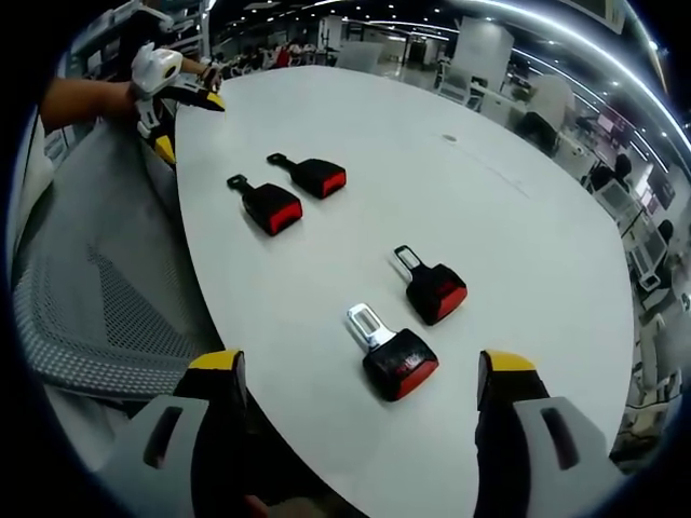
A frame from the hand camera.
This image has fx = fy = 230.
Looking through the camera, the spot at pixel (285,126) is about 47.5 centimetres away.
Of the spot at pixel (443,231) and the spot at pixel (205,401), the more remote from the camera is the spot at pixel (443,231).
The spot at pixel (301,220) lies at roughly 28.7 centimetres from the camera.
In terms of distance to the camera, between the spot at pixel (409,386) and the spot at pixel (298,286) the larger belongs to the spot at pixel (298,286).
